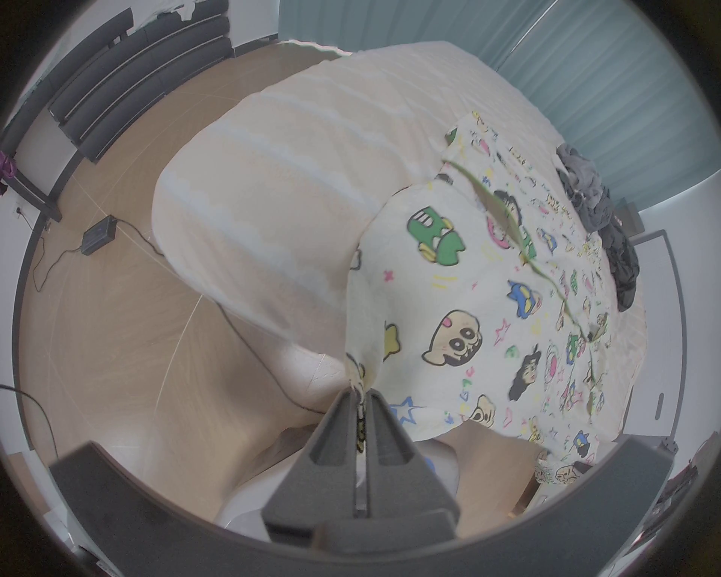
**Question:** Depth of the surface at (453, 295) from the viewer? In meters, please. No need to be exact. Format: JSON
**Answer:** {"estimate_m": 0.13}

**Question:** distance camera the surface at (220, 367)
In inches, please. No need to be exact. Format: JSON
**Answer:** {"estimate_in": 18}

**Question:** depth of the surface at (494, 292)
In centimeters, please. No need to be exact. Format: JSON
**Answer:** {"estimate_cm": 14}

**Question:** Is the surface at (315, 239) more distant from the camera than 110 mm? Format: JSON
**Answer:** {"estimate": true}

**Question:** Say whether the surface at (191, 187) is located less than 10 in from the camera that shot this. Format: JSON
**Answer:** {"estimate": true}

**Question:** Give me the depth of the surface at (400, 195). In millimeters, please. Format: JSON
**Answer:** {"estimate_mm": 152}

